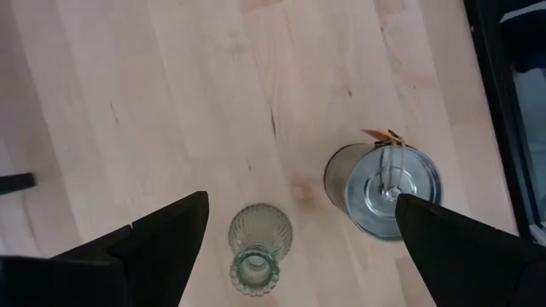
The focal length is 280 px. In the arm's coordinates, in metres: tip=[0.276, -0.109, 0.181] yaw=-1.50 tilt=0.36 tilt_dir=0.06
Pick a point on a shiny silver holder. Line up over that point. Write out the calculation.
Shiny silver holder: at (388, 189)
Going straight down, the gripper lands at: (285, 176)
Error right in the picture: about 0.078 m
Error up in the picture: about -0.006 m
Picture right, in the arm's axes = (cos(yaw), sin(yaw)) = (cos(-1.50), sin(-1.50)) = (0.071, -0.997)
Picture up, in the arm's axes = (-sin(yaw), cos(yaw)) = (0.997, 0.071)
Move = error right * picture right + error up * picture up = 0.078 * (0.071, -0.997) + (-0.006) * (0.997, 0.071) = (0.000, -0.078) m
Goal = tip + move = (0.276, -0.109) + (0.000, -0.078) = (0.276, -0.187) m
Length of the move = sqrt(0.000^2 + (-0.078)^2) = 0.078 m
Lined up already (within 0.02 m)? 0.078 >= 0.02, so no
